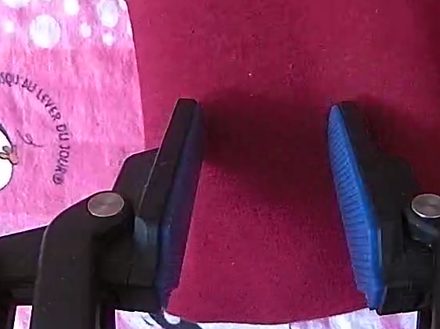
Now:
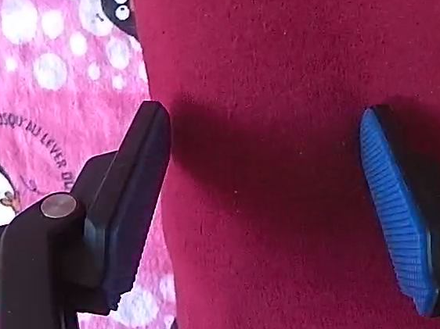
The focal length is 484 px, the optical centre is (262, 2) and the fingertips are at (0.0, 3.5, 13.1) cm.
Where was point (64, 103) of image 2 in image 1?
[58, 60]
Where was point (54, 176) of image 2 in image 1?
[49, 128]
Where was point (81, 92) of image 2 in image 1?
[73, 49]
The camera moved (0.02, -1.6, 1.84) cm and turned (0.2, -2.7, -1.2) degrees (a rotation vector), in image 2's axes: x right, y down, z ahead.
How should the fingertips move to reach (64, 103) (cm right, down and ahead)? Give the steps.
Same point in image 1: (58, 60)
Lens distortion: too large to triangulate
Depth ≈ 17.2 cm
Right of the camera ≈ -7.6 cm
Down from the camera ≈ 3.9 cm
Offset = (right, down, depth) - fingertips = (-7.6, 3.9, 17.2) - (0.0, 3.5, 13.1) = (-7.6, 0.4, 4.1) cm
Would closing now pinch that exact spot? no
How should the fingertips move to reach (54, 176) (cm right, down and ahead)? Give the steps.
Same point in image 1: (49, 128)
Lens distortion: too large to triangulate
Depth ≈ 16.1 cm
Right of the camera ≈ -7.8 cm
Down from the camera ≈ 6.5 cm
Offset = (right, down, depth) - fingertips = (-7.8, 6.5, 16.1) - (0.0, 3.5, 13.1) = (-7.8, 3.0, 3.0) cm
Would closing now pinch that exact spot? no
